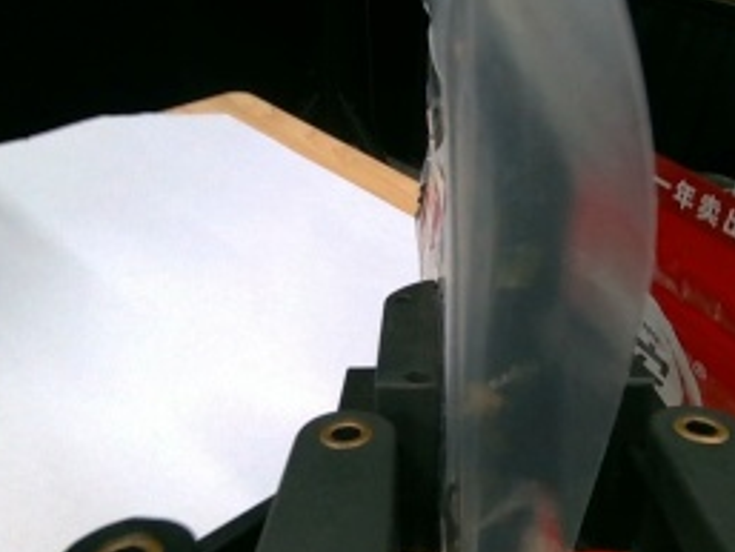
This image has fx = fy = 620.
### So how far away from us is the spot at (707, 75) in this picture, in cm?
182.7cm

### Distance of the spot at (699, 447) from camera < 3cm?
No

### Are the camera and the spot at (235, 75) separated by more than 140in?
No

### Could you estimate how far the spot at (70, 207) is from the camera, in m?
0.551m

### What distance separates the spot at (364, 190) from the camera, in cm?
60.8cm

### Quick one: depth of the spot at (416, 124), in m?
1.788m

